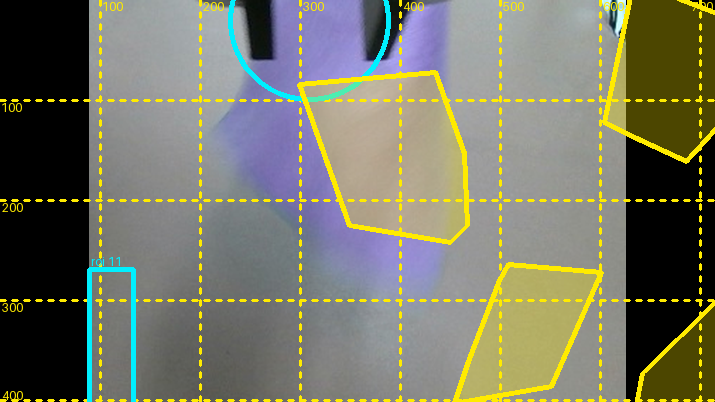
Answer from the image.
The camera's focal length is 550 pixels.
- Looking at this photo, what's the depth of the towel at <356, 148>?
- about 32.9 cm
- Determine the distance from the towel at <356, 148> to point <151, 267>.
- about 19.3 cm
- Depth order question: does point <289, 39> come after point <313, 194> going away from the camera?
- nope
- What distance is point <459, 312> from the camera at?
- about 38.5 cm
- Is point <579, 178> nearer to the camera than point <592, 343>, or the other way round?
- point <592, 343>
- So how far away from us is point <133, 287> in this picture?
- about 40.1 cm
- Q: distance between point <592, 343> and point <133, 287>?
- about 35.1 cm
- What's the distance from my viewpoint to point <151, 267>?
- about 40.5 cm
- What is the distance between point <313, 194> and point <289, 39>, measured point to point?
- about 10.1 cm
